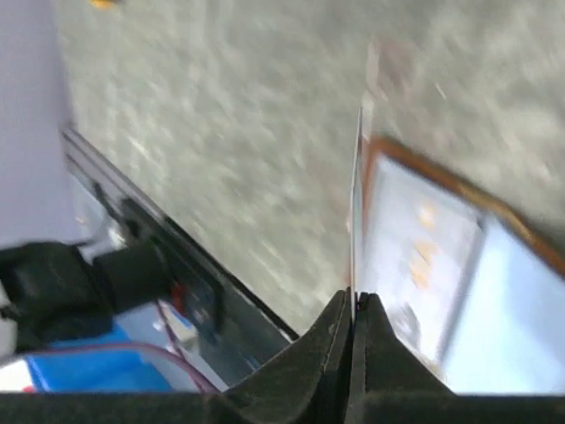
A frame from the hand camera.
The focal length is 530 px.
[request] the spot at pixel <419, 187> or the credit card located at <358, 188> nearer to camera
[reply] the spot at pixel <419, 187>
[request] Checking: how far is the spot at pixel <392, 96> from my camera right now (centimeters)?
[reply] 25 cm
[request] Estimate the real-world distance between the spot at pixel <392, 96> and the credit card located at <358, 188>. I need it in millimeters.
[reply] 54 mm
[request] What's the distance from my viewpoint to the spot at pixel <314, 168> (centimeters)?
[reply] 32 cm
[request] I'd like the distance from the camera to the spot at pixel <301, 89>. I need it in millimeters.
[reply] 307 mm
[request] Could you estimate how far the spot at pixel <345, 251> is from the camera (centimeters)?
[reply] 31 cm
